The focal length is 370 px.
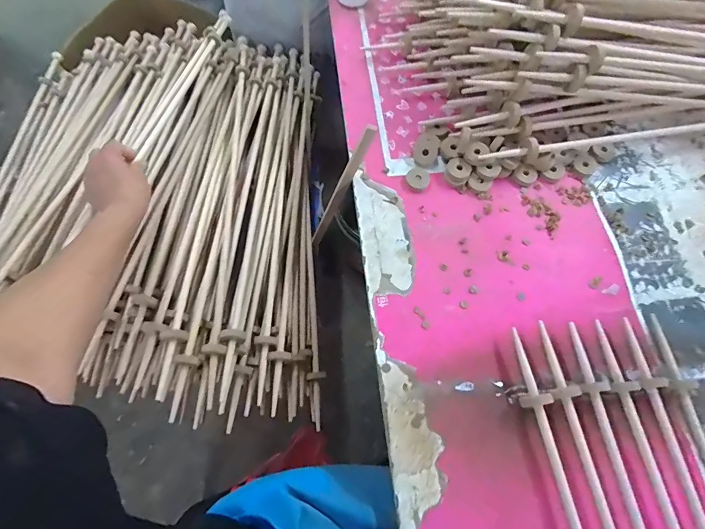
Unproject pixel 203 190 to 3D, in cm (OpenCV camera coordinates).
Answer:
(-25.6, -12.7, 63.1)

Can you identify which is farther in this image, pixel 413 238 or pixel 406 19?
pixel 406 19

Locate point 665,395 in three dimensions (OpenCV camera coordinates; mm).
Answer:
(374, 156, 440)

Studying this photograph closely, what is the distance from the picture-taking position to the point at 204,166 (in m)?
0.66

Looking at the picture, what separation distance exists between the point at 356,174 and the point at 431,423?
34.6 cm

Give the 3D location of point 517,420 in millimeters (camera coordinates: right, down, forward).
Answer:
(190, 180, 426)

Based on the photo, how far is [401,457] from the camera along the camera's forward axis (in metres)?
0.41

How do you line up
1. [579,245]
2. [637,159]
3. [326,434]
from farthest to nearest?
1. [326,434]
2. [637,159]
3. [579,245]

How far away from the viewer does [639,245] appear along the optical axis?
0.52 m

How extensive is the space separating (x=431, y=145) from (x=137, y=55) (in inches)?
26.04

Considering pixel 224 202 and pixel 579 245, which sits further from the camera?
pixel 224 202

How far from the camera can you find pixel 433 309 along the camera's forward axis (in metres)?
0.48

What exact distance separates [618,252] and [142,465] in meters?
1.14

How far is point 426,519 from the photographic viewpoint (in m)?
0.39

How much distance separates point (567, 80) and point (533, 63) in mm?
52

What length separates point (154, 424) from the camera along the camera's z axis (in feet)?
3.27

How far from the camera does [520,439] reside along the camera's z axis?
418mm

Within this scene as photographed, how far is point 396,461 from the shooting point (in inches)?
16.08

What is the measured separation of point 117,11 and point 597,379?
1505 millimetres

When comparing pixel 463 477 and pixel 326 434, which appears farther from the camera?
pixel 326 434

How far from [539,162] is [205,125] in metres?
0.58

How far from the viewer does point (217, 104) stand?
72.1cm

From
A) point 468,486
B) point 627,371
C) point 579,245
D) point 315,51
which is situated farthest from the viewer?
point 315,51
